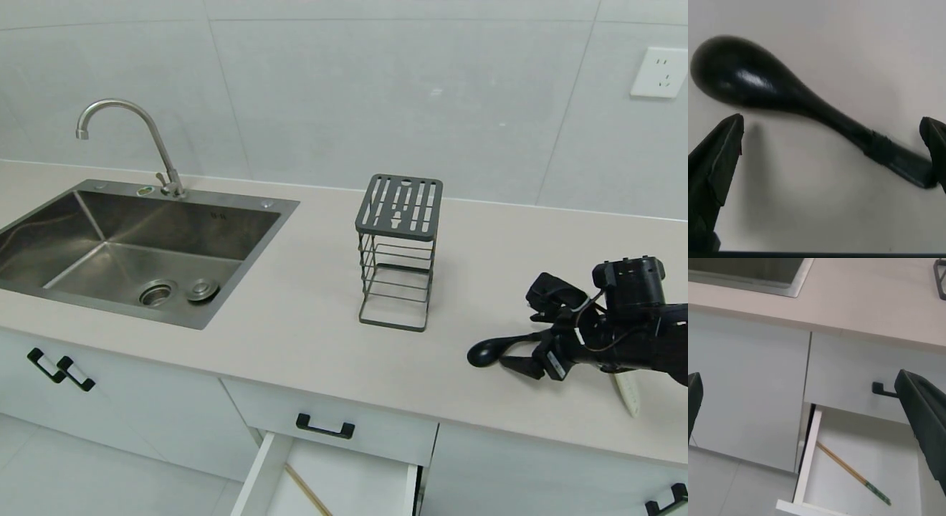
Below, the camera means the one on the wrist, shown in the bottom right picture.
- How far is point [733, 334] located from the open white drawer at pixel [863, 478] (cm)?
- 49.4cm
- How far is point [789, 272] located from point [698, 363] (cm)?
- 26.9cm
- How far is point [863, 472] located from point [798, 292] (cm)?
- 49.5cm
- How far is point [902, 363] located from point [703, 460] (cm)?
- 83.4cm
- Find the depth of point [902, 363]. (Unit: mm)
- 465mm
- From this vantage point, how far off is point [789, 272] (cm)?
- 51.5cm
